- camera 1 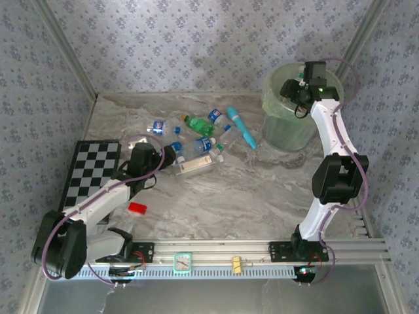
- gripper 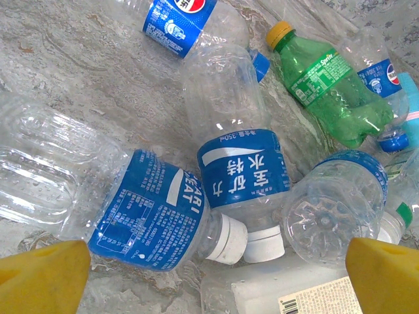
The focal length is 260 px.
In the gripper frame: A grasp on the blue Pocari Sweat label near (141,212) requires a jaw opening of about 5.0 cm.
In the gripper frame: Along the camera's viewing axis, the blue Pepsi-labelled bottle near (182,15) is 19.8 cm out.
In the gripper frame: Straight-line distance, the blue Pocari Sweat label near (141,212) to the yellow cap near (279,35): 24.7 cm.
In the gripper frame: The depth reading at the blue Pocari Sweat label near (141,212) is 12.9 cm.
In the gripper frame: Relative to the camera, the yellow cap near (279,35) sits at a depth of 28.0 cm.
